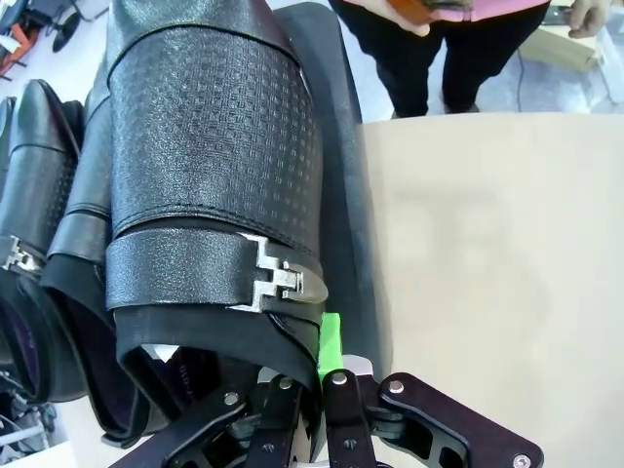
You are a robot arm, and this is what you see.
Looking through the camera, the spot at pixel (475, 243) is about 10 inches away.
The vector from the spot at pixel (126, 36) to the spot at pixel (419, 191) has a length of 9 inches.
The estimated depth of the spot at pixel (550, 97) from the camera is 37 inches.
